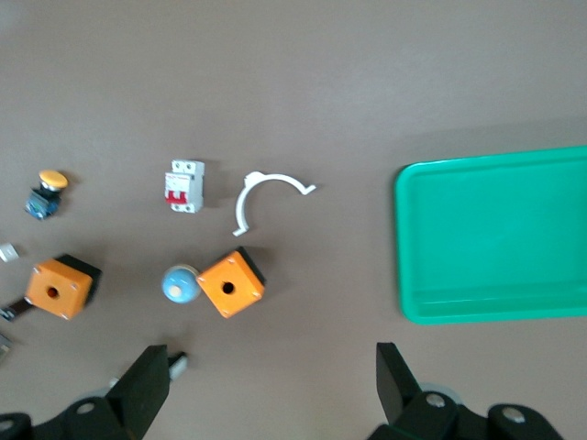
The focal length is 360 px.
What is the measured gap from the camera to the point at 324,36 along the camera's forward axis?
0.511 metres

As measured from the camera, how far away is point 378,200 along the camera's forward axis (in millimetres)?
562

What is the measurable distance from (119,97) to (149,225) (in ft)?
0.687

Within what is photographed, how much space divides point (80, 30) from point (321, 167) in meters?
0.424

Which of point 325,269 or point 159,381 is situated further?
point 325,269

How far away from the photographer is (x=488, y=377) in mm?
620

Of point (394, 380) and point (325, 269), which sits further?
point (325, 269)

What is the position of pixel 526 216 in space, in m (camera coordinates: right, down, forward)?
(0.359, -0.007, 0.547)

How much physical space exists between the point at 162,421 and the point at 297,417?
272 mm

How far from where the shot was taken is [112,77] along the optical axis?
54.9 cm

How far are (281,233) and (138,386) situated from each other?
0.470 m

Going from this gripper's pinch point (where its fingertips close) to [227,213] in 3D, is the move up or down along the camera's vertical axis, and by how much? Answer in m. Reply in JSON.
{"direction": "up", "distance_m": 0.074}

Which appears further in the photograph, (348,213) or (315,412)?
(315,412)

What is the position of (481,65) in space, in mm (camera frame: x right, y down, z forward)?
(267, -223, 503)

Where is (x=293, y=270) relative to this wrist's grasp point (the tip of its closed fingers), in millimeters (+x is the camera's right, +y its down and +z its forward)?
(6, 24, 439)

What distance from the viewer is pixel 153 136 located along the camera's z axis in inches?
22.31

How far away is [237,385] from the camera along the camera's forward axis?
0.667 m

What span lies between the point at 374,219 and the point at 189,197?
0.952 ft

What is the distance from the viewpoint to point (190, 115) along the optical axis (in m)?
0.554

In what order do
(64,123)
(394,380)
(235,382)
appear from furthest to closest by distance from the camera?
(235,382)
(64,123)
(394,380)

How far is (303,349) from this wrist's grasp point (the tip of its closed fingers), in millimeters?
504

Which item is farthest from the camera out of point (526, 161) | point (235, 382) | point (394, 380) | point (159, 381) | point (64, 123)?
point (235, 382)

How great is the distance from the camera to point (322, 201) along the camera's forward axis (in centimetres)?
57.0

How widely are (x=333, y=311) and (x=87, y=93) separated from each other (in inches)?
21.17

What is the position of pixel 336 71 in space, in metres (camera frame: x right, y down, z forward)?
(0.060, -0.221, 0.522)

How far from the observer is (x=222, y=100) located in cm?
54.4

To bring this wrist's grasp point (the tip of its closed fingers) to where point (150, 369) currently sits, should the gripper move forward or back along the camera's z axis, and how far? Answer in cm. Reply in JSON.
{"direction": "back", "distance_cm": 3.2}
